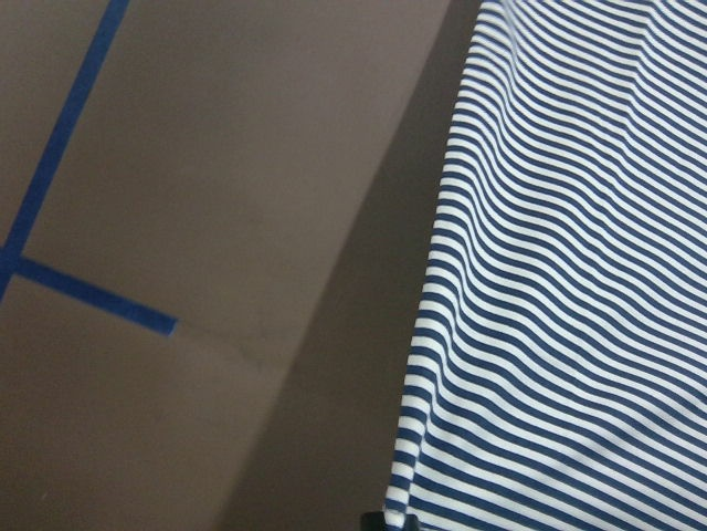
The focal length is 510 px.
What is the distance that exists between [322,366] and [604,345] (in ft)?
0.425

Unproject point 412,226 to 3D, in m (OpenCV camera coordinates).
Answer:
(0.029, -0.021, 0.254)

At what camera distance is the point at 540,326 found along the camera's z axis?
22.2 cm

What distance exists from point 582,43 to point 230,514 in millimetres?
286

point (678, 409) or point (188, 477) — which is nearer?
point (678, 409)

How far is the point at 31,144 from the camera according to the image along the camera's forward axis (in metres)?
0.261

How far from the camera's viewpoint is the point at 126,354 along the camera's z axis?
9.99 inches

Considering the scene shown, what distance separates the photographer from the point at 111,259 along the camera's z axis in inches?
10.10

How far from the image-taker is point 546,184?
0.235 m

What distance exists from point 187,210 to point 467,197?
138 mm

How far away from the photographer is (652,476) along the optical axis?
21.8cm

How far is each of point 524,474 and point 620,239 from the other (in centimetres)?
11.4

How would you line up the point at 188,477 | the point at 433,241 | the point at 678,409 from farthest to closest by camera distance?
the point at 188,477 → the point at 678,409 → the point at 433,241

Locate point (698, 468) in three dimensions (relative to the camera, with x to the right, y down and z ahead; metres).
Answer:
(0.150, 0.087, 0.223)

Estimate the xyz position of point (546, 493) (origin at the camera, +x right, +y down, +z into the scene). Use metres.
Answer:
(0.078, 0.092, 0.209)

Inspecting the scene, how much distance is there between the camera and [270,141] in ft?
0.847

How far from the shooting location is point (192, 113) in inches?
10.24

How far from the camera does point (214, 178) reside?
258mm

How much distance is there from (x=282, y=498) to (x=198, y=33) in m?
0.236

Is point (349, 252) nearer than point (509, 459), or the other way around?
point (509, 459)

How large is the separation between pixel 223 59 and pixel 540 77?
0.157m

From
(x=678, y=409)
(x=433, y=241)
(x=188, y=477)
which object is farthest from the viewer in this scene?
(x=188, y=477)

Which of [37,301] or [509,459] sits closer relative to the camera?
[509,459]
